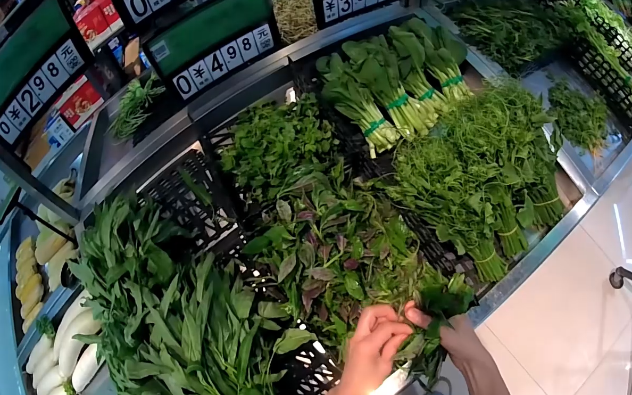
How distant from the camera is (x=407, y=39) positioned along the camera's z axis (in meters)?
0.675

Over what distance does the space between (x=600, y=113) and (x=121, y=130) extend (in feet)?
5.056

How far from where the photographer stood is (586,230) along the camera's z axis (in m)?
1.194

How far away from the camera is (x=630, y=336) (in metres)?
0.952

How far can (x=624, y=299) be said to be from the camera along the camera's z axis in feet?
3.424

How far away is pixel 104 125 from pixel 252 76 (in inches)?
27.40

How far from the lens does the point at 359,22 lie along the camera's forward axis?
2.787ft

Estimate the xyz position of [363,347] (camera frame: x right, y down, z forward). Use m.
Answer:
(0.052, 0.182, 0.368)

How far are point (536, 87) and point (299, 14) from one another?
0.809m

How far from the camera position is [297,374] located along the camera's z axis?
590 millimetres

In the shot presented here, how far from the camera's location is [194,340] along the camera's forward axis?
44.9cm

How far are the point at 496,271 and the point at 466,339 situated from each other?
282 mm

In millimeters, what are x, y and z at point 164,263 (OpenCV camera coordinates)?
(-262, 99, 503)

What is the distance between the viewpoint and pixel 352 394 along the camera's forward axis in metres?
0.354

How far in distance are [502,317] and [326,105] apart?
43.18 inches

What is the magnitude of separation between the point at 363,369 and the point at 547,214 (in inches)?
22.88

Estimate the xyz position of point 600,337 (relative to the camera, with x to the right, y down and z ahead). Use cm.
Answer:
(132.1, 65.7, 100.7)

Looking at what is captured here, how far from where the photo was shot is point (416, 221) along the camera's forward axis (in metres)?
0.584
